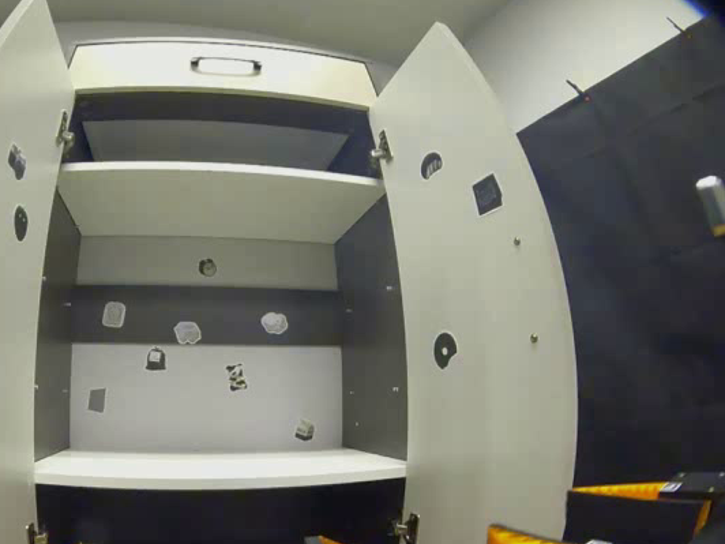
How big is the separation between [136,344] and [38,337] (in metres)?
0.23

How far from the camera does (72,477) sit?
0.36 m

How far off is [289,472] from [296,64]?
744 millimetres

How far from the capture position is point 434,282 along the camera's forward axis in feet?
1.77

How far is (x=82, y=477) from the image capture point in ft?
1.19

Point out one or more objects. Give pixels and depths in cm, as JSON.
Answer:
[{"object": "shoe cabinet", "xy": [214, 331], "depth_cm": 74.8}]

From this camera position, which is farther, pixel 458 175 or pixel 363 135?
pixel 363 135

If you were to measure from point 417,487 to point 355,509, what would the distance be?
19.9cm

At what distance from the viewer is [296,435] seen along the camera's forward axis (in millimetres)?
746

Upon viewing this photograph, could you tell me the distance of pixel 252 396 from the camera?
73.7 centimetres

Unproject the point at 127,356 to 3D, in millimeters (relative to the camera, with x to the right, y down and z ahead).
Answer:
(-412, 165, 674)

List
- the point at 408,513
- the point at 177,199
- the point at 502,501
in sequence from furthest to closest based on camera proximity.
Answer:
the point at 177,199, the point at 408,513, the point at 502,501

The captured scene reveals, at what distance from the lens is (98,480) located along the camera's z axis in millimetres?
367

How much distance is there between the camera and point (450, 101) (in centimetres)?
49.9

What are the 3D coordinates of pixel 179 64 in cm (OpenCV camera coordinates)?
(-26.7, -42.2, 63.5)

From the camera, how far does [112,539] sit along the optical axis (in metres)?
0.53

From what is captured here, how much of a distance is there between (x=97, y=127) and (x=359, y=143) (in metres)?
0.48

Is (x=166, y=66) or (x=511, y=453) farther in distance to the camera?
(x=166, y=66)
